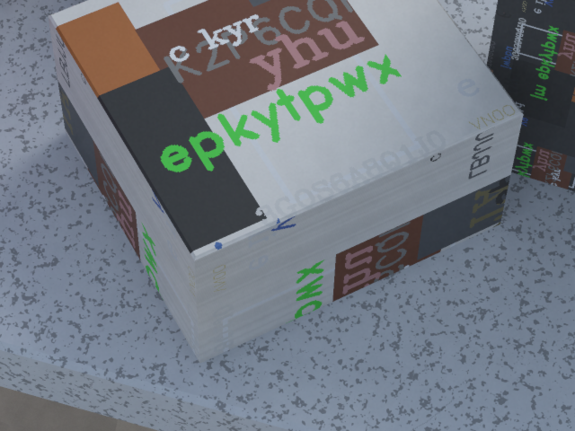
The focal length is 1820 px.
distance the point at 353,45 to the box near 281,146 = 0.04 meters.
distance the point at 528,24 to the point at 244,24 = 0.09 meters.
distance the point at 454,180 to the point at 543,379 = 0.07 meters.
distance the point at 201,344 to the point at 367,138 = 0.08 meters.
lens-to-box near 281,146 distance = 0.53 meters.
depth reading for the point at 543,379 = 0.56 meters.
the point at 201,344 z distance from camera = 0.55 meters.
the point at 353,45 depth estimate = 0.55 meters.
